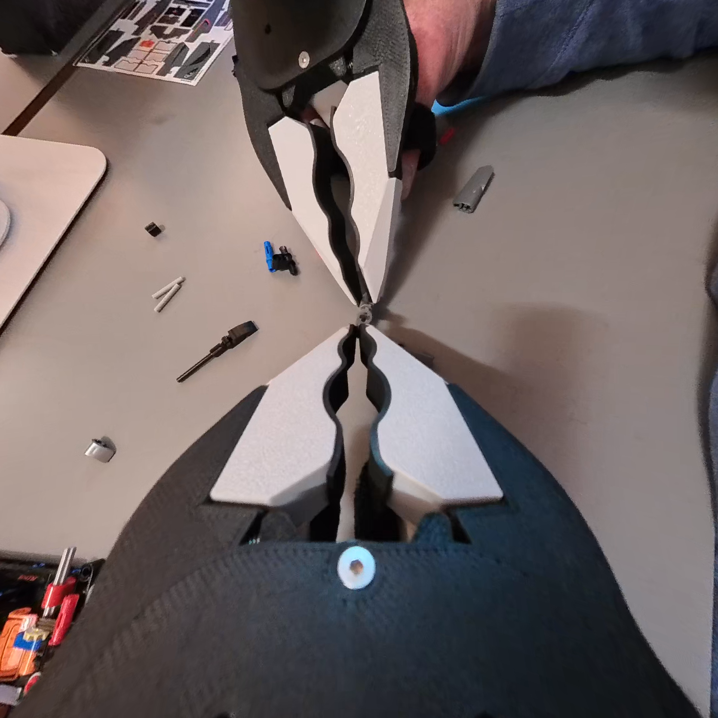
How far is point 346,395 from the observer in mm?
111

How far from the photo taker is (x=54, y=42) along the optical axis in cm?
32.3

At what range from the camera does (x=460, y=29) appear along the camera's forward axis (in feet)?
0.516

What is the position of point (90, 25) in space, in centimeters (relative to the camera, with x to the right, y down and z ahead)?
(-30.3, -37.6, 34.0)

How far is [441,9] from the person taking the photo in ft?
0.486

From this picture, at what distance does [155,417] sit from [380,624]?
193 mm

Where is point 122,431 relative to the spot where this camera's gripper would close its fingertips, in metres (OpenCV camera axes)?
(-0.146, 0.060, 0.034)

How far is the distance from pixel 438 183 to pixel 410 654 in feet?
0.833

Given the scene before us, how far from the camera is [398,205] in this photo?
157mm

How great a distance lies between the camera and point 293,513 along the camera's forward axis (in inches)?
2.65

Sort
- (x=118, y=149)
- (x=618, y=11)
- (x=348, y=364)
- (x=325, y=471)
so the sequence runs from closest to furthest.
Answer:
(x=325, y=471) → (x=348, y=364) → (x=618, y=11) → (x=118, y=149)

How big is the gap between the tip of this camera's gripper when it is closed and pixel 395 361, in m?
0.050

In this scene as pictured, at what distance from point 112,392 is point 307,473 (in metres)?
0.195

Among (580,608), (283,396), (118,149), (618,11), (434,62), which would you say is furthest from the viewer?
(118,149)

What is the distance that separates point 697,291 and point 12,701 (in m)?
0.392

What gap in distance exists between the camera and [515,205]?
209 mm

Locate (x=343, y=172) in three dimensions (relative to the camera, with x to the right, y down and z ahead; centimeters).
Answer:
(-1.0, -11.8, 19.1)

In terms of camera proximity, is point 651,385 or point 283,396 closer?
point 283,396

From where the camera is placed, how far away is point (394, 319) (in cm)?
19.2

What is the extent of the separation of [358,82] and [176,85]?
0.899 ft

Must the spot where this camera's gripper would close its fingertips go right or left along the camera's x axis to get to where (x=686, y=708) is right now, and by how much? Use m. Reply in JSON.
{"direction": "right", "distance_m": 0.043}

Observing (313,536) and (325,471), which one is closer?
(325,471)

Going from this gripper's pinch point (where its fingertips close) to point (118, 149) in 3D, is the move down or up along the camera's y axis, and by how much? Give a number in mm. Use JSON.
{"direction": "up", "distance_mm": 172}

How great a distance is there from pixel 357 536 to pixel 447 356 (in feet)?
0.361

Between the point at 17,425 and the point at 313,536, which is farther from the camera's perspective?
the point at 17,425

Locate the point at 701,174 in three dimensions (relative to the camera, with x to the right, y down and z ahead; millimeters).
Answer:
(229, -123, 201)

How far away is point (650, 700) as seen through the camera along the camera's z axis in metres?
0.039
